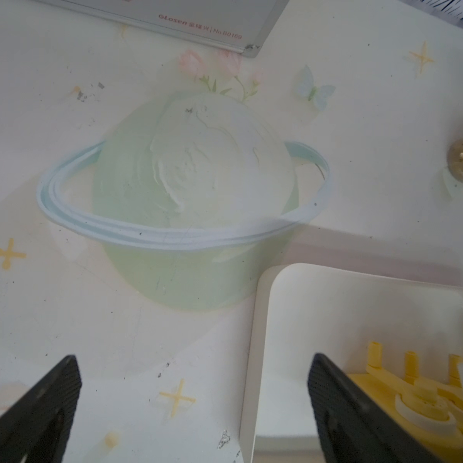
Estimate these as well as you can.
distance camera the white tray at x=336, y=312
Use centimetres.
=> 26.3 cm
Do we move right or left to line up with the white tray at x=336, y=312?
=> right
